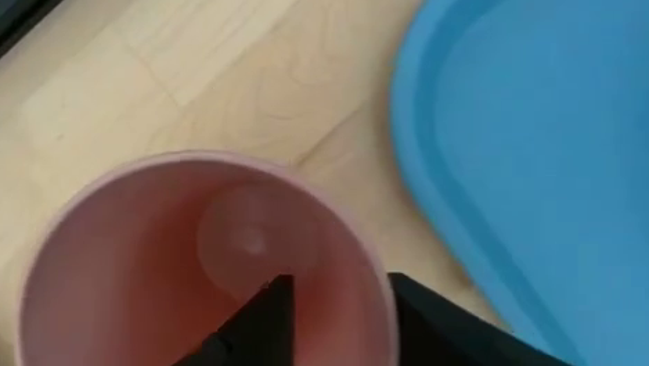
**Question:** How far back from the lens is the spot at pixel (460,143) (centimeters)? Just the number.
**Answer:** 19.2

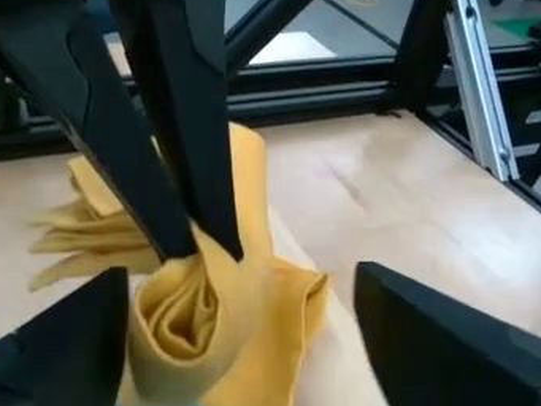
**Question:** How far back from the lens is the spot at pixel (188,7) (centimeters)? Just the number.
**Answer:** 8.4

